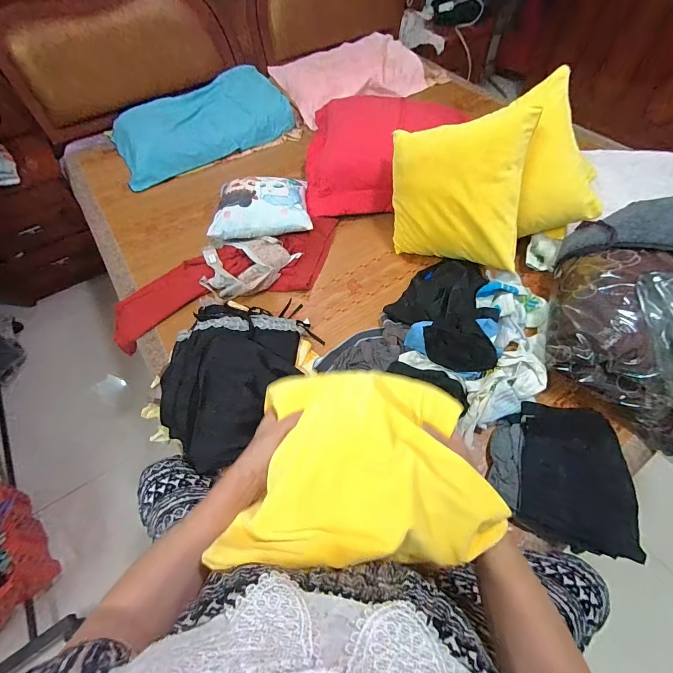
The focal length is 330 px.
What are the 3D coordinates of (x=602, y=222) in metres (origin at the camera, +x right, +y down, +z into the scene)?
(0.607, -0.260, 0.765)

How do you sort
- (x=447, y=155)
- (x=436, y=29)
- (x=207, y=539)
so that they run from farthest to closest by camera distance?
(x=436, y=29), (x=447, y=155), (x=207, y=539)

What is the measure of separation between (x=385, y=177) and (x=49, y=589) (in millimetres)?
1506

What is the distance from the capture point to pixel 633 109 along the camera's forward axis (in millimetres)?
1801

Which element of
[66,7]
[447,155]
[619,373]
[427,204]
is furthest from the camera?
[66,7]

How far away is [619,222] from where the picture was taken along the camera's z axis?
0.734 metres

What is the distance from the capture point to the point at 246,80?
137.1 cm

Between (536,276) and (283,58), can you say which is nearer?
(536,276)

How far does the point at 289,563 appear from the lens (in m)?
0.351

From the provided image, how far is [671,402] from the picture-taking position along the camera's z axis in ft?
2.077

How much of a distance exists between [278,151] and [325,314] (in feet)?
2.561

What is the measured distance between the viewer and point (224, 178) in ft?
3.885

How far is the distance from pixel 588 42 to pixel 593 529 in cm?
246.2

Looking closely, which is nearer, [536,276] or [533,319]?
[533,319]

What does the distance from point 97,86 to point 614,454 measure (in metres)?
2.037

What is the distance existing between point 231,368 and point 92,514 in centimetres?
85.9

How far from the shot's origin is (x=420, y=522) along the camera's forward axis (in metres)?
0.389

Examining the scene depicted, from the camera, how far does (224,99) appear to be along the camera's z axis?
1300 mm

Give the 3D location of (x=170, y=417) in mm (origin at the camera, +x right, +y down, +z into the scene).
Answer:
(-334, 162, 673)

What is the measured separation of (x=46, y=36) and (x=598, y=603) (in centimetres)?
214.1

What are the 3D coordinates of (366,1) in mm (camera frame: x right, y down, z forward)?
(150, -1654, 1652)

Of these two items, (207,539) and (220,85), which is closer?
(207,539)

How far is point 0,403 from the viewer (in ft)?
3.797
